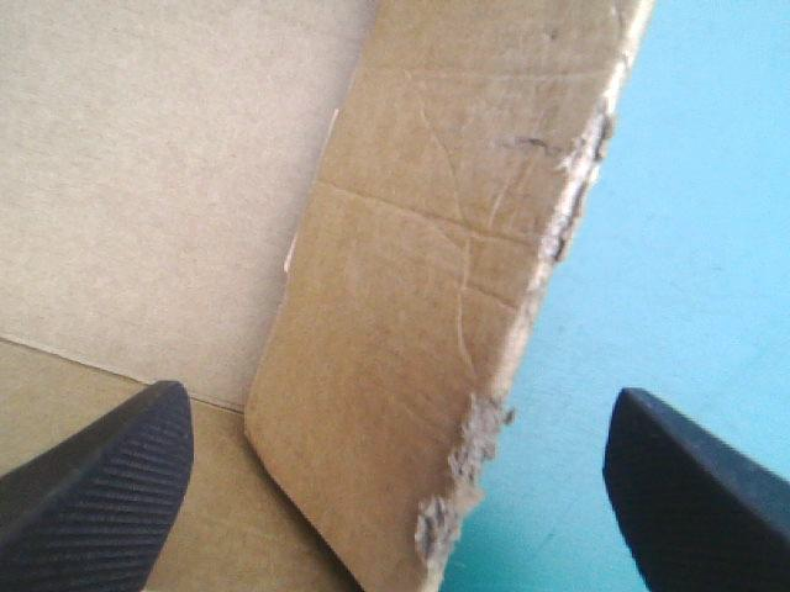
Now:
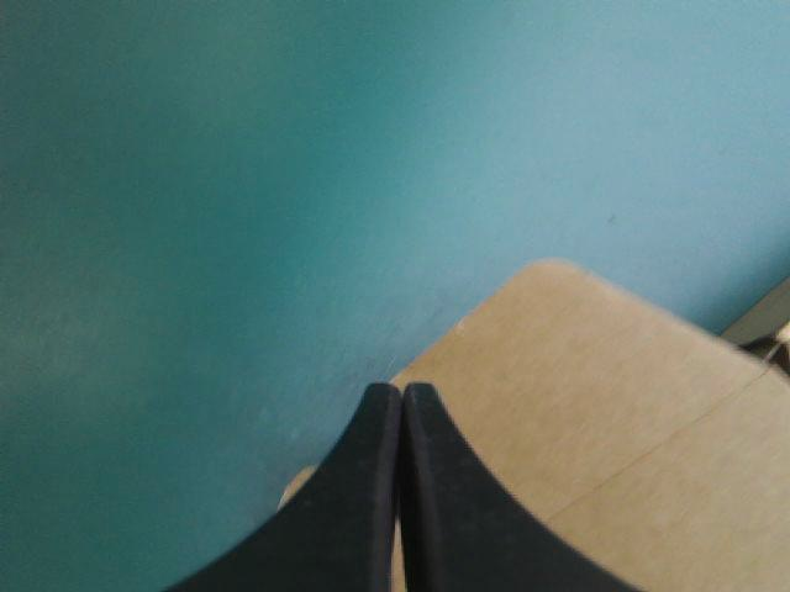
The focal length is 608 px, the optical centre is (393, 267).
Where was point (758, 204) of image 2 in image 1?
out of view
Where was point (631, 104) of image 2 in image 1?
out of view
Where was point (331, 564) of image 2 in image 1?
on the gripper
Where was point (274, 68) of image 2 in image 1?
out of view
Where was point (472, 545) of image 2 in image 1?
on the gripper
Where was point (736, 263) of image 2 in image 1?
out of view
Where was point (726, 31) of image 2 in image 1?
out of view
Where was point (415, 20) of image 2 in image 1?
out of view
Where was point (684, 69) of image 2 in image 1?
out of view
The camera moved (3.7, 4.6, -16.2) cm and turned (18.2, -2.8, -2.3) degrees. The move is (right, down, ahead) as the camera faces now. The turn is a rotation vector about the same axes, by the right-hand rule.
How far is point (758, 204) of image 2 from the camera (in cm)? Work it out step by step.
Same point in image 1: out of view, so can't triangulate
Estimated depth ≈ 39.2 cm
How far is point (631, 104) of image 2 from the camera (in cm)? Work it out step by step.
Same point in image 1: out of view, so can't triangulate
Estimated depth ≈ 41.5 cm
